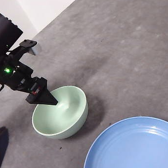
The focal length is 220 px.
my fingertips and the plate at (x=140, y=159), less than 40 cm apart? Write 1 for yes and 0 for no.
1
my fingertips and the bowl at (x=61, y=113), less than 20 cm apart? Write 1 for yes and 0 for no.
0
